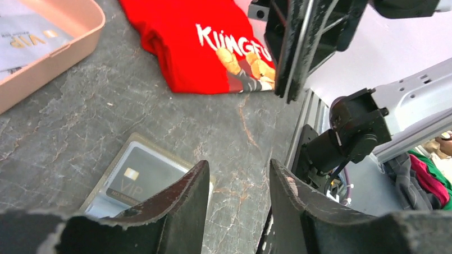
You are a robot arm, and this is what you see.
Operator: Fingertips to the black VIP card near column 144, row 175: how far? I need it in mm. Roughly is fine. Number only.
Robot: 113
